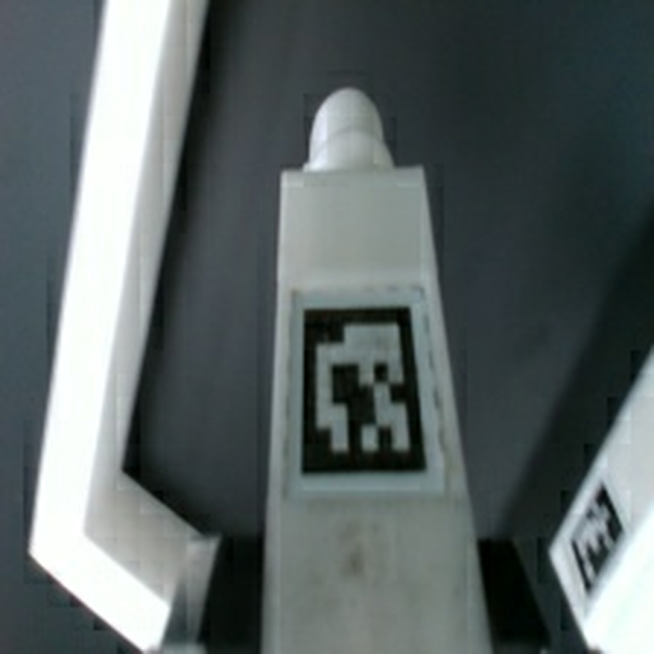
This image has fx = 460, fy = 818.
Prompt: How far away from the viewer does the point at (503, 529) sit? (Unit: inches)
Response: 7.9 inches

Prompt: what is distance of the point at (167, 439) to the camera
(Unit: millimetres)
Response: 213 millimetres

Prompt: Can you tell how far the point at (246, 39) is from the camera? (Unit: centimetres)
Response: 17.4 centimetres

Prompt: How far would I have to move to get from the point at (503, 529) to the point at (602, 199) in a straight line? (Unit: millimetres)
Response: 85 millimetres

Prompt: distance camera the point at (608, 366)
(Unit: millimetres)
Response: 179 millimetres

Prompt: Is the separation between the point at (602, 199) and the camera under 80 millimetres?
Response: no

